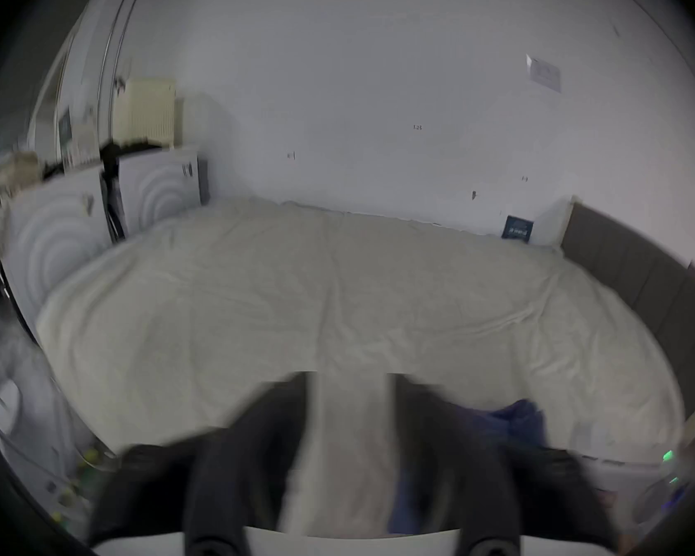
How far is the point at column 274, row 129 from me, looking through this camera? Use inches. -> Maybe 42.3 inches.
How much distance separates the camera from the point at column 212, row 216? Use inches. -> 34.8 inches.
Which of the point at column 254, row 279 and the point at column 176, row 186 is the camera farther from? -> The point at column 176, row 186 is the farther one.
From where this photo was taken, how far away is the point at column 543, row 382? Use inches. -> Close to 11.9 inches.
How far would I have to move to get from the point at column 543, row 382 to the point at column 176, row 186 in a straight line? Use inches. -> Close to 64.0 inches.
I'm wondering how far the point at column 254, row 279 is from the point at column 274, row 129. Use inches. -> About 39.6 inches.
